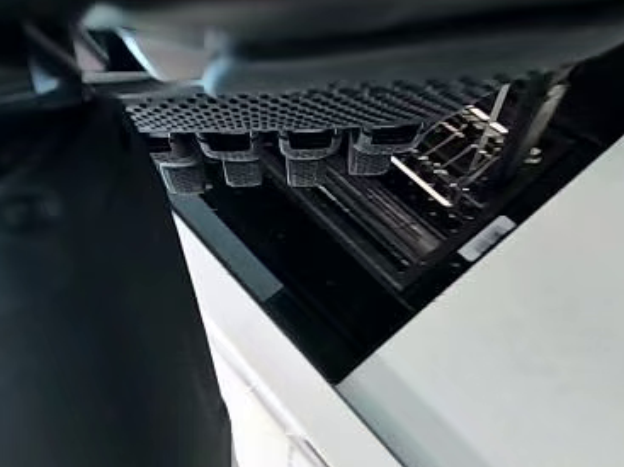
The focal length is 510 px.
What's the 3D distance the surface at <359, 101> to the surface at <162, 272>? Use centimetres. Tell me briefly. The distance from the surface at <359, 101> to the surface at <162, 272> is 4.4 centimetres.
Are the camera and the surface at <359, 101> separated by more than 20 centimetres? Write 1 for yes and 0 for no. 0
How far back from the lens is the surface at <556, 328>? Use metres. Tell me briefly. The distance between the lens and the surface at <556, 328> is 0.440 metres.
